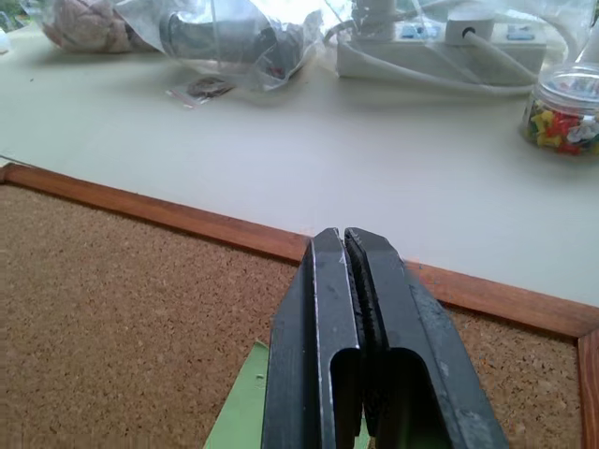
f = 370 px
depth to the point at (132,240): 21 cm.
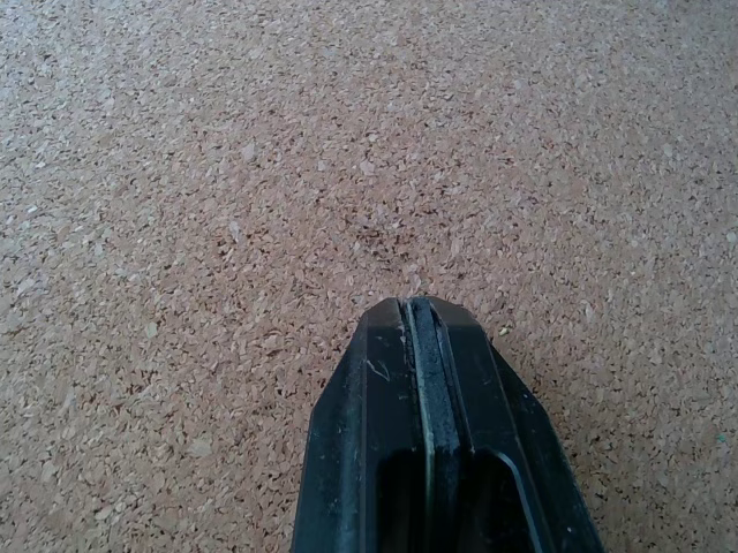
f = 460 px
depth to the point at (243,270): 11 cm.
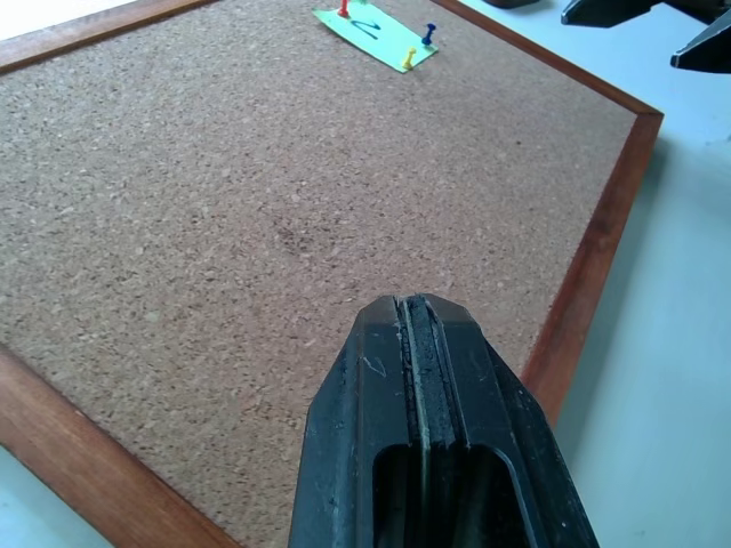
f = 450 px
depth to the point at (409,231): 21 cm.
